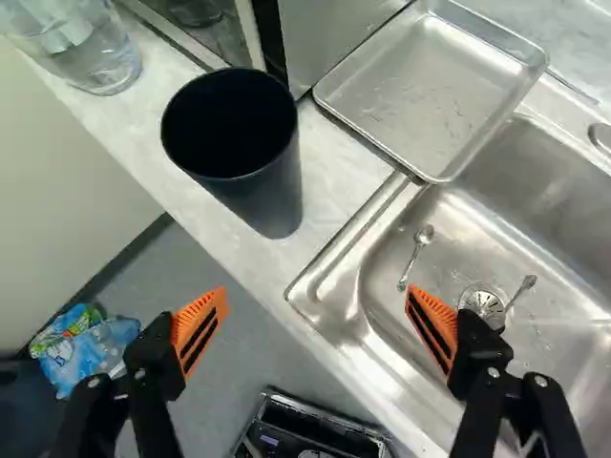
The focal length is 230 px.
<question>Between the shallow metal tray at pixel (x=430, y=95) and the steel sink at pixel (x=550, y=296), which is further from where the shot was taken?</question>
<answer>The steel sink</answer>
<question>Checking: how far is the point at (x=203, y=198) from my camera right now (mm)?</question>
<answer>Roughly 316mm</answer>
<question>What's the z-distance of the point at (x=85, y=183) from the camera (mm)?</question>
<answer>Roughly 797mm</answer>
